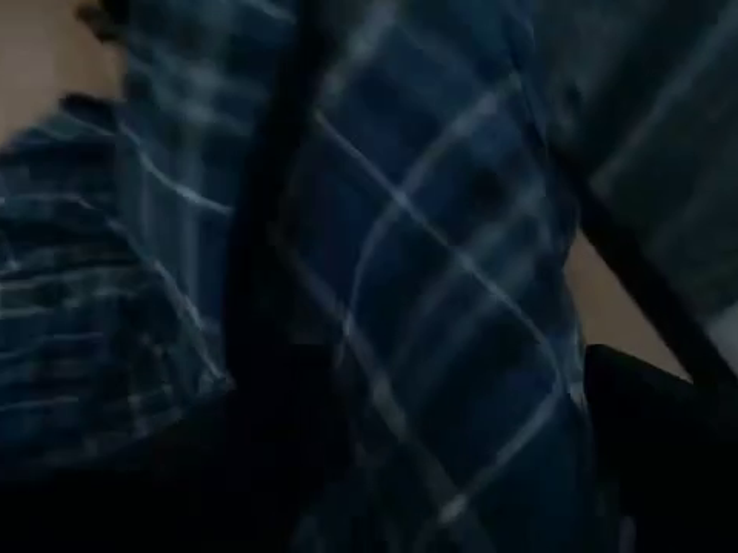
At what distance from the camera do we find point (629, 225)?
418 mm

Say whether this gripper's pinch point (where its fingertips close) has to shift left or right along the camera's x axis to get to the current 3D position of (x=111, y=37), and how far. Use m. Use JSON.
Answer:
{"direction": "left", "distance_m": 0.275}

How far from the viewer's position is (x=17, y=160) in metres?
0.372

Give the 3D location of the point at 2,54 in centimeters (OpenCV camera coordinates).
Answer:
(-34.3, -20.9, 49.0)

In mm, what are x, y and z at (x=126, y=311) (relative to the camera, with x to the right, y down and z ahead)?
(-156, 22, 334)

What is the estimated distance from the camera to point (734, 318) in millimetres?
357

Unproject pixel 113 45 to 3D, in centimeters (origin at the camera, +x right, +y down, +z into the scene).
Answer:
(-25.3, -23.0, 51.2)

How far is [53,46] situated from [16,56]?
0.032 metres

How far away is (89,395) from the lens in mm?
312

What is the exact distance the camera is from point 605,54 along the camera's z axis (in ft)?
1.264

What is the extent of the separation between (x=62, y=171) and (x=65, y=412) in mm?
171

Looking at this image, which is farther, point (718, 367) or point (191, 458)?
point (718, 367)

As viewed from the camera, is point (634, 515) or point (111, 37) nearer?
point (634, 515)

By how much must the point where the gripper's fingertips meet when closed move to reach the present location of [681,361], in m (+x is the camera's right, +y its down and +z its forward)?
(0.225, 0.048, 0.261)

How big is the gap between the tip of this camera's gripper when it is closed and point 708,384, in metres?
0.348

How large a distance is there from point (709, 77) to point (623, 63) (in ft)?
0.244

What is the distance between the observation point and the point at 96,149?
0.371 metres

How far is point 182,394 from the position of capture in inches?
12.51

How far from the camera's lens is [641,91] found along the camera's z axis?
0.378 m

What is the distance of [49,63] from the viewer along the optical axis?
0.489 meters

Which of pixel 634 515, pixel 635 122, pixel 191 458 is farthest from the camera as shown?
pixel 635 122

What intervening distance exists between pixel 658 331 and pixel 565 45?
25.6 cm

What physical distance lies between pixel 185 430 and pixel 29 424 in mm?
296

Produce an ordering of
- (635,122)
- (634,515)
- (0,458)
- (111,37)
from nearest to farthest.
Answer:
(634,515) < (0,458) < (635,122) < (111,37)

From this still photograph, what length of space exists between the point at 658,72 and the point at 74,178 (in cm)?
43.4

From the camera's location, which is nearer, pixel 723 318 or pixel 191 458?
pixel 191 458

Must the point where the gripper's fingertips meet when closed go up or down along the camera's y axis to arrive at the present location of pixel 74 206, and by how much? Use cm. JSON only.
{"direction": "up", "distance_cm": 6.7}
